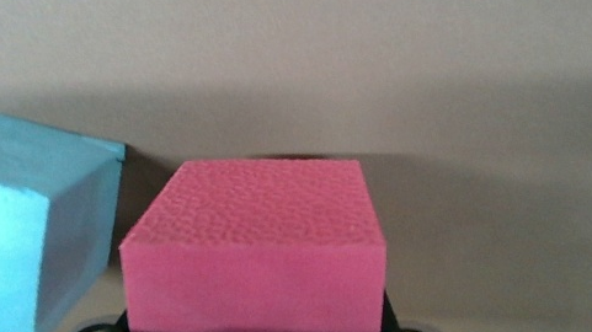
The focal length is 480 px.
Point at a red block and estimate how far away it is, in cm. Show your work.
Pixel: (252, 262)
Opposite edges: (126, 288), (383, 288)
Size in the image = 383 − 126 = 257 px
Physical size ≈ 6.1 cm
Distance from the camera = focal length × physical size / size in the image = 480 × 6.1 / 257 = 11.4 cm
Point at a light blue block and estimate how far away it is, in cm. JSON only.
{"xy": [10, 198], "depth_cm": 14.3}
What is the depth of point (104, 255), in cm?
20.3
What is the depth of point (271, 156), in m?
0.20
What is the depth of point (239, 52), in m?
0.19
